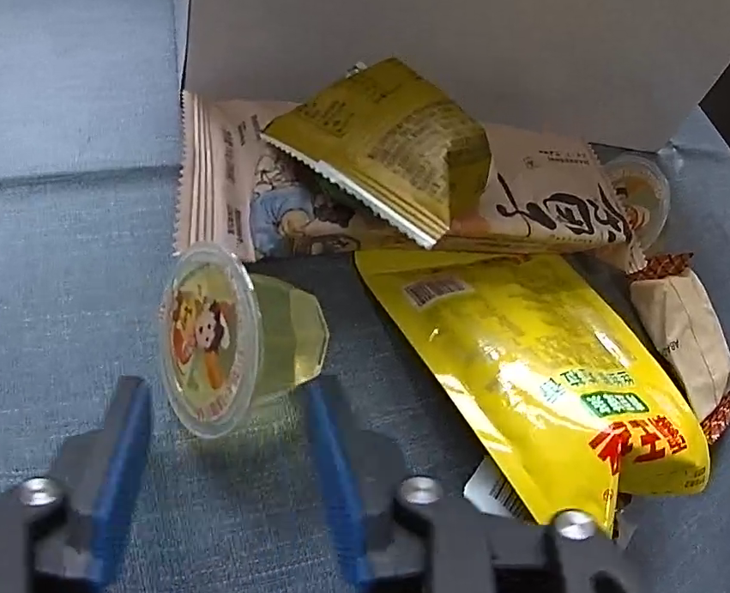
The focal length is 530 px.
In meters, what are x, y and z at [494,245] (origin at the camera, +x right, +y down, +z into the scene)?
(0.043, -0.016, 0.170)

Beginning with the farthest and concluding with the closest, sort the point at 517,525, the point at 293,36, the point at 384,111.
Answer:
the point at 293,36 > the point at 384,111 > the point at 517,525

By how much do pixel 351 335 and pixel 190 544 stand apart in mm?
76

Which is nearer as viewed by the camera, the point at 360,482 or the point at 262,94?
the point at 360,482

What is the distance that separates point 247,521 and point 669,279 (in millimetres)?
195

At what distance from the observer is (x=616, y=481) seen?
0.371 feet

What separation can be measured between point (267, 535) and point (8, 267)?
4.23 inches

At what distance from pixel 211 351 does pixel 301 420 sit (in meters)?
0.042

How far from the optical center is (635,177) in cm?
20.5

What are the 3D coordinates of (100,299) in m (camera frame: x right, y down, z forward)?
(-0.075, 0.002, 0.137)

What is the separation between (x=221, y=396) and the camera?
11.0 cm

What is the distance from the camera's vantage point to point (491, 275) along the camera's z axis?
0.176 m

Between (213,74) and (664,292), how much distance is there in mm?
202

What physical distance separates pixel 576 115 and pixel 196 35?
0.185 metres

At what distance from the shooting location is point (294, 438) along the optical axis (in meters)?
0.140

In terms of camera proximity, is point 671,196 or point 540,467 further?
point 671,196

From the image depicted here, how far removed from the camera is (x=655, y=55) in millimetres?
210

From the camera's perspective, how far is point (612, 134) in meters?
0.261

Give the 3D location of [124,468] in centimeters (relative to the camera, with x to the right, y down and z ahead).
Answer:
(-4.1, 3.1, 8.3)

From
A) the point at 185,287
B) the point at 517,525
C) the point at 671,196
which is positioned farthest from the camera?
the point at 671,196

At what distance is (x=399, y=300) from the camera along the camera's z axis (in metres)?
0.162

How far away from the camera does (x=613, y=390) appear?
0.140 meters

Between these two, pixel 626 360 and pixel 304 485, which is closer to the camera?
pixel 304 485
